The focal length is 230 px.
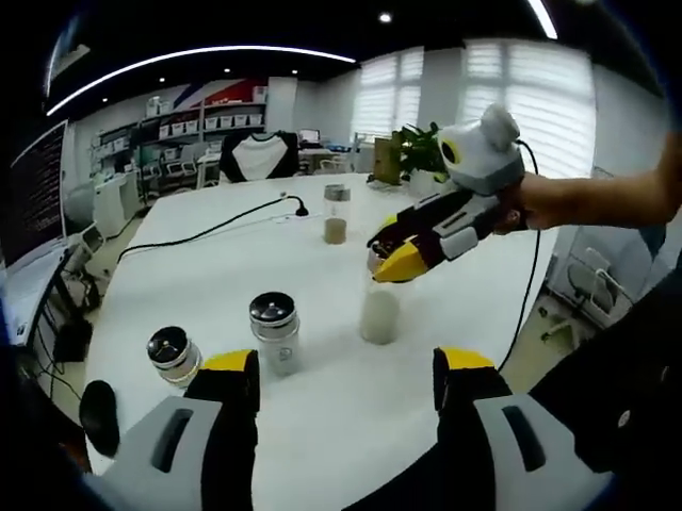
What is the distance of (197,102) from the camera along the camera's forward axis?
3.077 meters

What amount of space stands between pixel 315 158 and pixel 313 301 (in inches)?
120.22

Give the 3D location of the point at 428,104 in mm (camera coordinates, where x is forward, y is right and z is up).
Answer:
(2428, 1095, 2035)

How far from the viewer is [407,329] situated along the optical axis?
297 mm

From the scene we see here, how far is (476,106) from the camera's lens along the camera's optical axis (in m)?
1.888

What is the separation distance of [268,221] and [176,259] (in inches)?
10.77

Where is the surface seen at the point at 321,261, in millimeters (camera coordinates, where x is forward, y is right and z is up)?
(436, -53, -14)

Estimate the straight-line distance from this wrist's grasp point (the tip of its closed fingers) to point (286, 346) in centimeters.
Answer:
9.9

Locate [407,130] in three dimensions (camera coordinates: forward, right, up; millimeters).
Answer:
(928, 280, 588)

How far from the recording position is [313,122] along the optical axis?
15.266 ft

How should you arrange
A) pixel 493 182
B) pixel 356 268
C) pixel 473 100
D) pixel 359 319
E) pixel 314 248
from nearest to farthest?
1. pixel 493 182
2. pixel 359 319
3. pixel 356 268
4. pixel 314 248
5. pixel 473 100

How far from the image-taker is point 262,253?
0.439 meters

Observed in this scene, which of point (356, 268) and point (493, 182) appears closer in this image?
point (493, 182)

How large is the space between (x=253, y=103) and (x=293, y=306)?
5124 millimetres

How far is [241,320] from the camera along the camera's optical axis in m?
0.278

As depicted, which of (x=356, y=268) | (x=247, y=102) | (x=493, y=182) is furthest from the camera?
(x=247, y=102)

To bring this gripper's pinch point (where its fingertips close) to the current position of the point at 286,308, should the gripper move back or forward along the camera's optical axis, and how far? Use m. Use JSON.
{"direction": "forward", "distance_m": 0.069}

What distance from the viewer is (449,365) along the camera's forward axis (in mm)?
85

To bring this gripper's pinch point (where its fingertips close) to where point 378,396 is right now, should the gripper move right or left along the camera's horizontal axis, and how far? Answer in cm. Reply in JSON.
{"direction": "right", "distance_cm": 3.5}

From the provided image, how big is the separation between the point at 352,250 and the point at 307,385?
0.317 m

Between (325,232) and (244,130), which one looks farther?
(244,130)

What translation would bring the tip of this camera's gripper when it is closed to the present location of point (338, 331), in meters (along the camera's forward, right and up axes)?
(0.162, -0.011, -0.053)

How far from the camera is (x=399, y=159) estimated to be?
101.7 centimetres

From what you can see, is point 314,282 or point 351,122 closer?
point 314,282

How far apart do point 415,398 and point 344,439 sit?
3.51 inches

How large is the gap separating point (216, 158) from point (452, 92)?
10.569 ft

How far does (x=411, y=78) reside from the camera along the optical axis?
2.470m
